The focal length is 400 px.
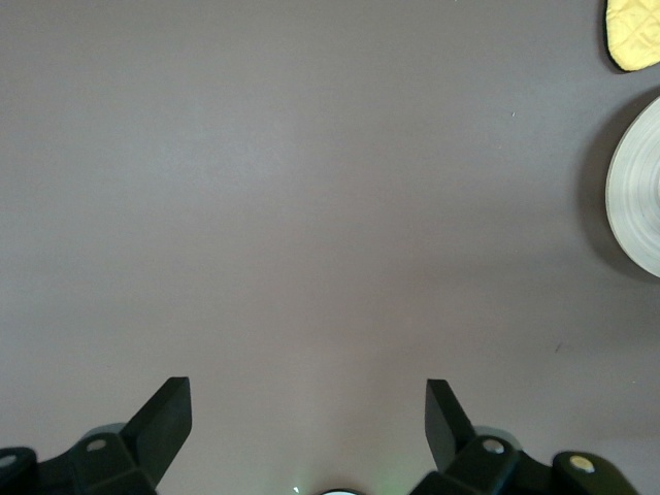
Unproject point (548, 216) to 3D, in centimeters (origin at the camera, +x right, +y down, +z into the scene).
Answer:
(32.9, -5.5, 60.9)

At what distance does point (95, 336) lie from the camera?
683 mm

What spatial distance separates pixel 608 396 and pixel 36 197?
0.994 meters

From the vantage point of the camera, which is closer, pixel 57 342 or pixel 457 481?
pixel 457 481

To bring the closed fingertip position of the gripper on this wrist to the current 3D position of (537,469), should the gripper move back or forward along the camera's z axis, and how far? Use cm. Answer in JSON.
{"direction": "back", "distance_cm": 6.1}

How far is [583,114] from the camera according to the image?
58.1cm

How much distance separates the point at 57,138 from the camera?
2.044 ft

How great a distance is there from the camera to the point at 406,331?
65.3cm

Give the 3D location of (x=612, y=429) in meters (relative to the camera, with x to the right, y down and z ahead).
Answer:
(0.469, 0.299, 0.667)

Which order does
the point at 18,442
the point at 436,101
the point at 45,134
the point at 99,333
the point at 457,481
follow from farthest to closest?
1. the point at 18,442
2. the point at 99,333
3. the point at 45,134
4. the point at 436,101
5. the point at 457,481

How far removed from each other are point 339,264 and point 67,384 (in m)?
0.531

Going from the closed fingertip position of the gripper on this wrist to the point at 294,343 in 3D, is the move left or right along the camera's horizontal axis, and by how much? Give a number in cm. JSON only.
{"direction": "left", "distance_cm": 5.4}

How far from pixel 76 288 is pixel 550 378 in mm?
805

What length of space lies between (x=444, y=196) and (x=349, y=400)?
1.228 feet

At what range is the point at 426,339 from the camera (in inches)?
25.74

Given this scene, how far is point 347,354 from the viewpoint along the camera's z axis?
665mm

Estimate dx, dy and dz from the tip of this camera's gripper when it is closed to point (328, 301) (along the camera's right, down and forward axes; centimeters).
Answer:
(0.2, 1.8, 48.5)

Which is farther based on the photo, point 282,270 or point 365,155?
point 282,270

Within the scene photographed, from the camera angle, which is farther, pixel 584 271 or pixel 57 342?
pixel 57 342

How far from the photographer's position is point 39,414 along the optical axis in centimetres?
71.6

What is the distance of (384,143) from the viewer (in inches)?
23.57

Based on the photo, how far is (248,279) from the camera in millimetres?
649

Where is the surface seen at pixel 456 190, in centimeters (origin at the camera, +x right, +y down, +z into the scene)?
(18.7, -9.4, 60.7)

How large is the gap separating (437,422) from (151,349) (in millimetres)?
659

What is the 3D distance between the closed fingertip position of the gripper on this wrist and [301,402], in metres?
0.559

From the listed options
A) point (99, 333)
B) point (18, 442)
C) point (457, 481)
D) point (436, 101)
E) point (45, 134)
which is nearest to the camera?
point (457, 481)

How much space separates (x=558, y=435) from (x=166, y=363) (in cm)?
68.1
